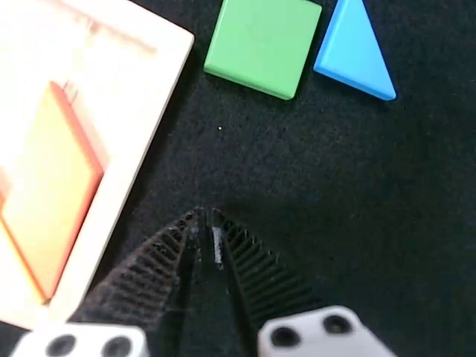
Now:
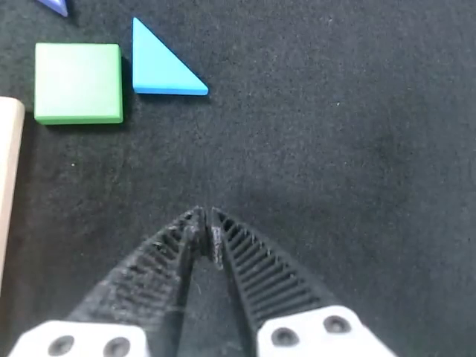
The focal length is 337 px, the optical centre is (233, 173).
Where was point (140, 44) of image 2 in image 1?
[346, 14]
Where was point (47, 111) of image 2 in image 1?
[220, 61]
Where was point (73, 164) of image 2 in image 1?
[220, 128]
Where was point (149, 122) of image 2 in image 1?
[314, 109]
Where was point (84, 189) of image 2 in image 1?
[223, 159]
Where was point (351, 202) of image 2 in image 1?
[474, 268]
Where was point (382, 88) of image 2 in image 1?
out of view
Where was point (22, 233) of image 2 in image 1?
[149, 183]
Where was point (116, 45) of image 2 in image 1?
[319, 7]
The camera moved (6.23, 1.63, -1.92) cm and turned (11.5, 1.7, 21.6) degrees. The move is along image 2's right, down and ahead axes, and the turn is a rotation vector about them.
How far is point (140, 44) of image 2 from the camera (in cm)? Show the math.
Same point in image 1: (346, 14)
Lens distortion: small
Corrected for the turn = (346, 14) rotated by (-11.5, -1.7, -21.6) degrees = (278, 65)
Parallax in x = 278 - 140 = 138 px
Pixels from centre = 278 - 233 = 45 px
Depth = (focal length * move right - pixels from centre * move ahead) / parallax = (337 * 6.23 - 45 * (-1.92)) / 138 = (2099.51 - (-86.4)) / 138 = 2185.91 / 138 = 15.8 cm
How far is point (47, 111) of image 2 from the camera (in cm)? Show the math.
Same point in image 1: (220, 61)
Lens distortion: small
Corrected for the turn = (220, 61) rotated by (-11.5, -1.7, -21.6) degrees = (184, 144)
Parallax in x = 184 - 47 = 137 px
Pixels from centre = 184 - 233 = -49 px
Depth = (focal length * move right - pixels from centre * move ahead) / parallax = (337 * 6.23 - (-49) * (-1.92)) / 137 = (2099.51 - 94.08) / 137 = 2005.43 / 137 = 14.6 cm
